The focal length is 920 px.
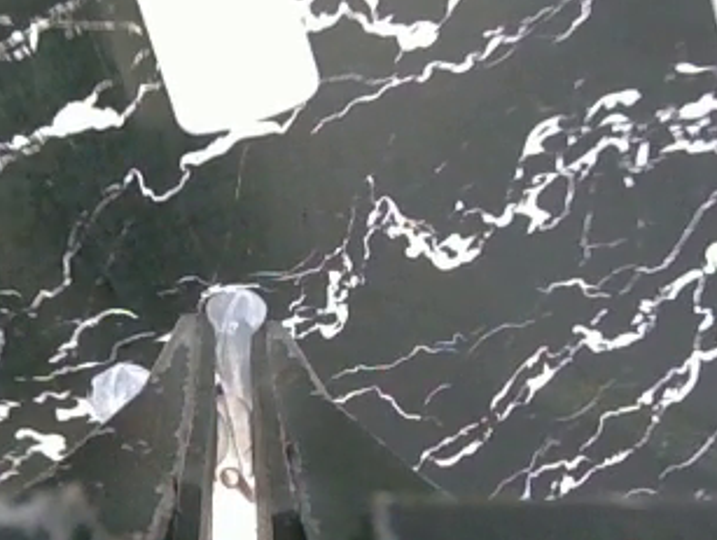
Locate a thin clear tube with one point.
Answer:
(232, 323)

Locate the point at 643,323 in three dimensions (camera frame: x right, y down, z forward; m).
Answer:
(0.156, 0.029, 0.530)

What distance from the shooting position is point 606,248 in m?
0.507

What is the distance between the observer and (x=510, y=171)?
468 millimetres

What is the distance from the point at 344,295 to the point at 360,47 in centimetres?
11.4

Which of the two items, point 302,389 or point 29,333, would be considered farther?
point 29,333

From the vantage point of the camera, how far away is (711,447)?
574 millimetres

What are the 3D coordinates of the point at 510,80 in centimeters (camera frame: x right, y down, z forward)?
(7.4, -9.3, 45.9)

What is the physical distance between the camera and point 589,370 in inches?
20.33

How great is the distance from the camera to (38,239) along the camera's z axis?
35.7cm

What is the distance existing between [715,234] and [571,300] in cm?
10.8

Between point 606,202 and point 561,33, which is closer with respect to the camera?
point 561,33

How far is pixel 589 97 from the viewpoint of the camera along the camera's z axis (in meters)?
0.485

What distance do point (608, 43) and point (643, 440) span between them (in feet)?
0.734

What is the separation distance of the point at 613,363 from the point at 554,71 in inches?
6.49

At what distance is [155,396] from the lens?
0.107m

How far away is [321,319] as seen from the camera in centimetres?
42.8

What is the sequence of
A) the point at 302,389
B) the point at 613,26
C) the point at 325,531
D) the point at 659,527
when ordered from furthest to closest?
the point at 613,26, the point at 302,389, the point at 325,531, the point at 659,527
